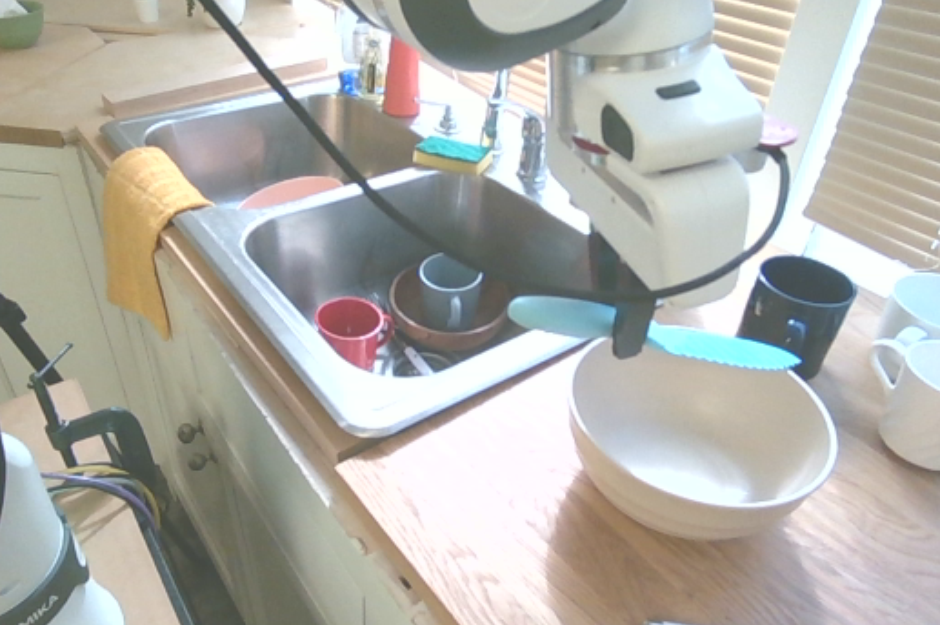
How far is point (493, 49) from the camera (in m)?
0.322
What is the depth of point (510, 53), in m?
0.324
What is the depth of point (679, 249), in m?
0.357
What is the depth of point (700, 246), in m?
0.357
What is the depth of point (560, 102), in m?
0.403
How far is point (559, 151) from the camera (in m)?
0.505
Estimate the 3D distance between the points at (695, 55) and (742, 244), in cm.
9.9
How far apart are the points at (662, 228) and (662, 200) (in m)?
0.014
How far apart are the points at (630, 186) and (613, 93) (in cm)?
6.0
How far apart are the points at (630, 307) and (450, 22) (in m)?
0.237
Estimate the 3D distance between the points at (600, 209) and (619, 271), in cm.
4.3
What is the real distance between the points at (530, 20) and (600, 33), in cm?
4.7
